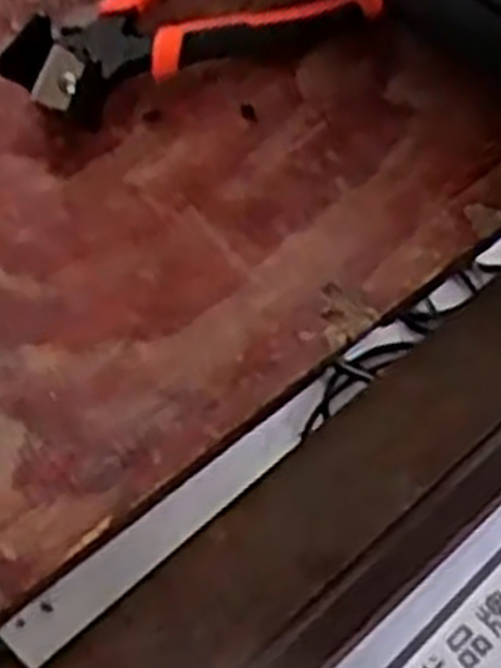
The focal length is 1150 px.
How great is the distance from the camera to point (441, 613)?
0.305 metres

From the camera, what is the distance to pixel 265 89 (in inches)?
20.58

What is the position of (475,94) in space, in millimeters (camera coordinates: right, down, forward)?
(104, -110, 530)

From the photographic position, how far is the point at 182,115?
50.8 centimetres

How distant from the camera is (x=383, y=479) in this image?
1.406 ft

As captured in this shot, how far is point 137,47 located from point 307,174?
93 mm

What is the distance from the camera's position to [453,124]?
1.682 ft

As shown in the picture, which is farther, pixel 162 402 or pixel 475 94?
pixel 475 94

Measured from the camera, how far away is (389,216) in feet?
1.557

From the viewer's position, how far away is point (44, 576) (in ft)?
1.285

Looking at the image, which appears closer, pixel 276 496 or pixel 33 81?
pixel 276 496

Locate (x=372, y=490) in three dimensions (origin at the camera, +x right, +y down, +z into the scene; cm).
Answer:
(4.5, 5.8, 42.6)

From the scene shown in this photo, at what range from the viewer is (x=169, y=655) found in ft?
1.290

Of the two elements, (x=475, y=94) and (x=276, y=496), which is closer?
(x=276, y=496)

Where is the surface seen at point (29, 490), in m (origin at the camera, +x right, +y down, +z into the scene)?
(-0.078, 0.056, 0.408)

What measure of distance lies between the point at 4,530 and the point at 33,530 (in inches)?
0.40

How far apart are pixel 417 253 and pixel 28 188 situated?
0.164 metres

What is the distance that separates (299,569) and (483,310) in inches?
5.46

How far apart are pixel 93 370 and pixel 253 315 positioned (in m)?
0.066

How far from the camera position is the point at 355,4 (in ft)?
1.753

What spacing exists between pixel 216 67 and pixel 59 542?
0.233m
